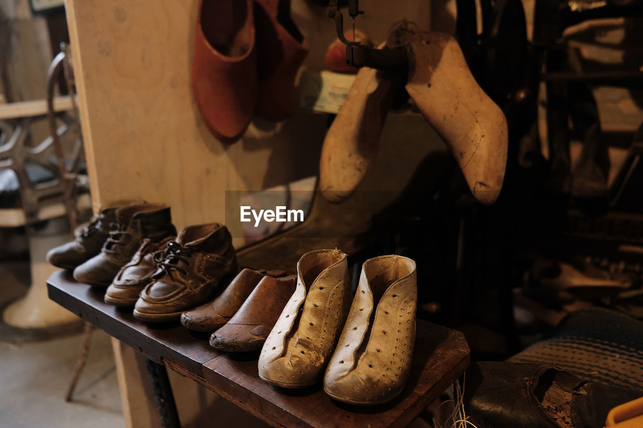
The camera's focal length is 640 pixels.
(1) Determine the physical width of the worn leather boot at [376, 334]. [mm] Digits only.
Solution: 59
(2) Would you mind estimating how wide the brown lace-up shoe at [189, 273] is (mm)? Digits only.
Solution: 65
